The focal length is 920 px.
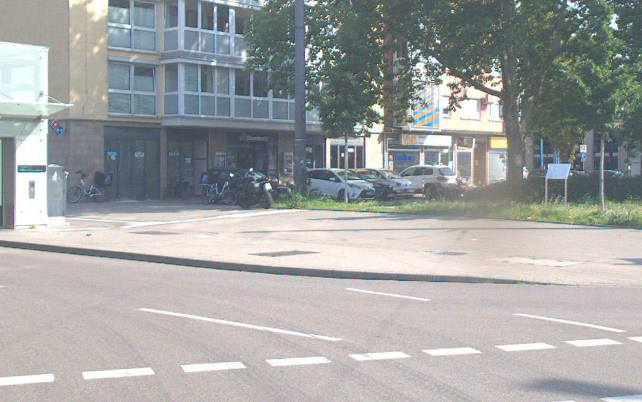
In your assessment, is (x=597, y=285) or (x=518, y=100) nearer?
(x=597, y=285)

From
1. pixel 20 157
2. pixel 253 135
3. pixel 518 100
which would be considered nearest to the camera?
pixel 20 157

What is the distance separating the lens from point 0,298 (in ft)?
30.6

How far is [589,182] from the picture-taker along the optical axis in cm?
3016

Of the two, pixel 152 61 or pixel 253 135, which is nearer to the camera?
pixel 152 61

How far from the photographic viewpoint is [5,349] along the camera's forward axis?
6.75 m

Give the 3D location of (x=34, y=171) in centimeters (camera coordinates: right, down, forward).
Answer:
(-700, -71, 2299)

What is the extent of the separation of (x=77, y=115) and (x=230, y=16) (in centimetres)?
854

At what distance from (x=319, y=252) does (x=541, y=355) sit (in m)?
7.52

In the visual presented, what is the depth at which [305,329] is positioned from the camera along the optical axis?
7.52 meters

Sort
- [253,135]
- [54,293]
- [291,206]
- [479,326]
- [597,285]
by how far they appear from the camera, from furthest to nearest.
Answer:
1. [253,135]
2. [291,206]
3. [597,285]
4. [54,293]
5. [479,326]

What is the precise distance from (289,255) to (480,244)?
364cm

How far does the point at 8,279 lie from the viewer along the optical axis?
11.0 metres

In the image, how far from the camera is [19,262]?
13061 millimetres

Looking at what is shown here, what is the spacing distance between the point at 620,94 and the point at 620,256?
1137 centimetres

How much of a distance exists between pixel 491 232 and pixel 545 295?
858 cm

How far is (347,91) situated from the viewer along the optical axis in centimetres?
2987

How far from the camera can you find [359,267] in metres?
12.6

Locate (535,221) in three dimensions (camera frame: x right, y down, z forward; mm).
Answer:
(4781, 427, 20235)

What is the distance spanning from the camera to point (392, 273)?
11.8m

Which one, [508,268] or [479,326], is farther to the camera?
[508,268]

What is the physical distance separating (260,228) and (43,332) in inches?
472

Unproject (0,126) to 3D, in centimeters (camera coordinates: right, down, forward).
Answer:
(-776, -173, 2280)
